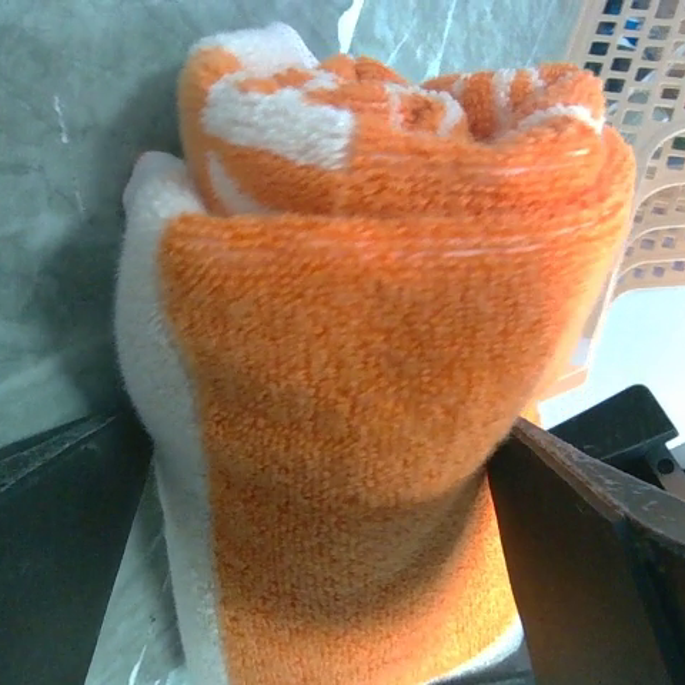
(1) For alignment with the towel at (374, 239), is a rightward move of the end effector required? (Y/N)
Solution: Y
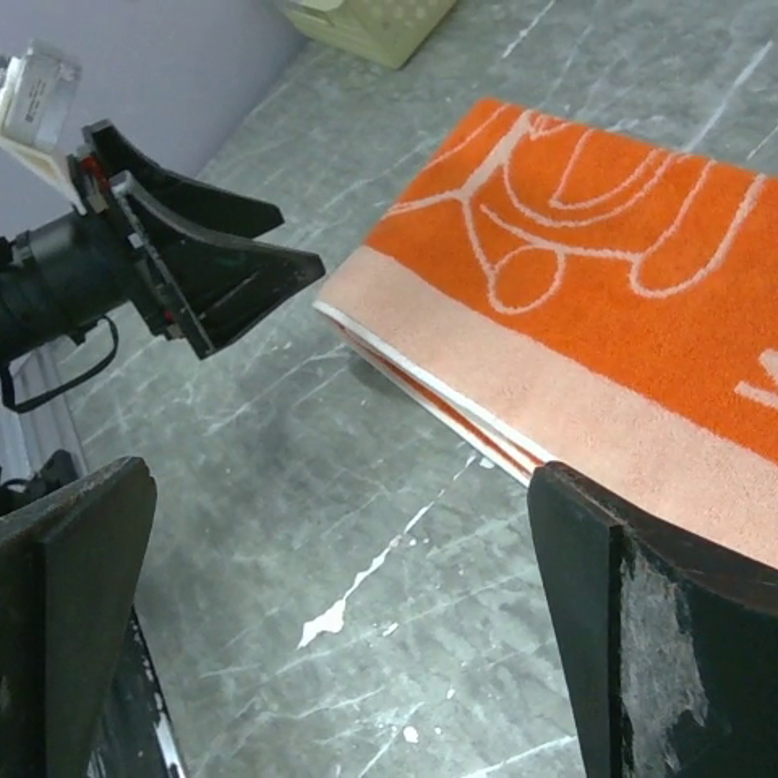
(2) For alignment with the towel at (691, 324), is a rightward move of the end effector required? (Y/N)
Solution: Y
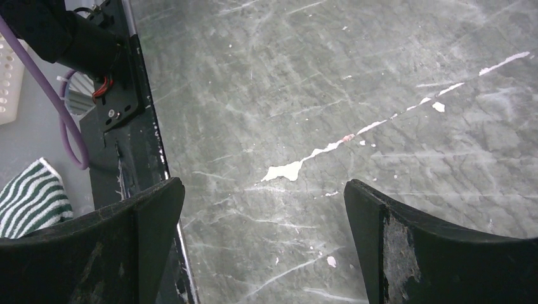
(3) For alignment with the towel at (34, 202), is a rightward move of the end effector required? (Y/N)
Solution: N
